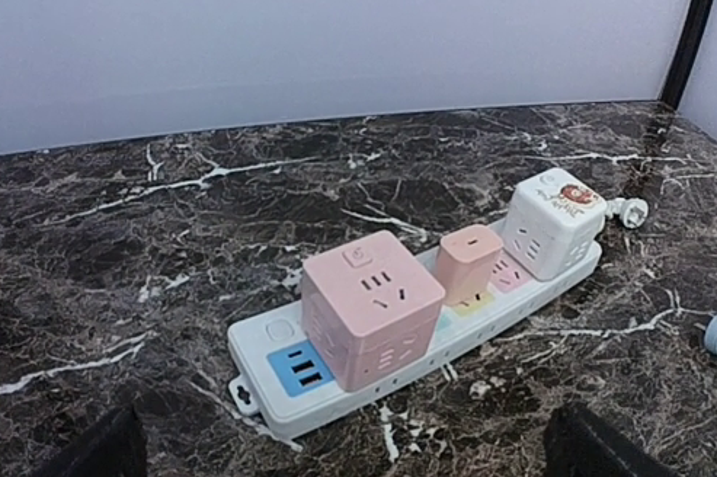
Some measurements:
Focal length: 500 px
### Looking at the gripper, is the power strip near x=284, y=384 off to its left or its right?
left

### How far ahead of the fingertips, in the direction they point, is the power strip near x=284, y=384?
0.134 meters more.

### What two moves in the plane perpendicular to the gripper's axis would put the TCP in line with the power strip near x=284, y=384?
Move the gripper 0.036 meters left and 0.131 meters down.

